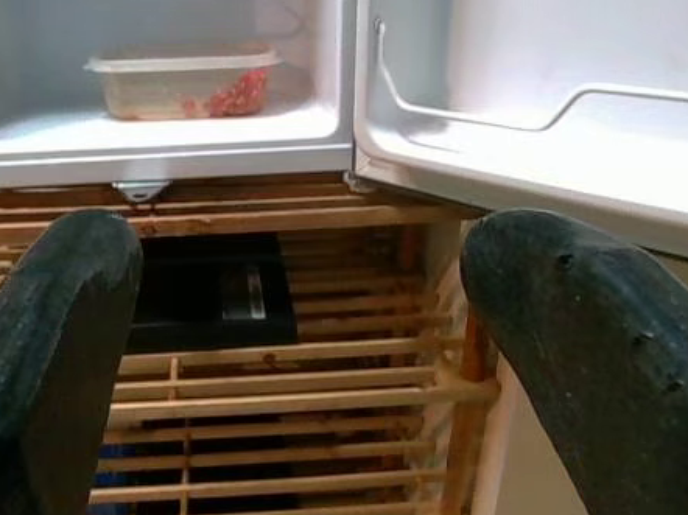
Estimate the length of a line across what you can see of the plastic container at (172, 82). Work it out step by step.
Actual size ≈ 15.2 cm
Edges: (102, 86), (267, 79)
Apparent size = √((267 - 102)² + (86 - 79)²) = 165 px
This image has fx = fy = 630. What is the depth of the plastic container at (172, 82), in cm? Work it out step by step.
Distance = focal length × actual size / apparent size = 630 × 15.2 / 165 = 58.0 cm
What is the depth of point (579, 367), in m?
0.075
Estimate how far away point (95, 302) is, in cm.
7.7
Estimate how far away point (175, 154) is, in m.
0.516
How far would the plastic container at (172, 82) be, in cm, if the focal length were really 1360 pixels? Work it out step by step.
Distance = focal length × actual size / apparent size = 1360 × 15.2 / 165 = 125.3 cm
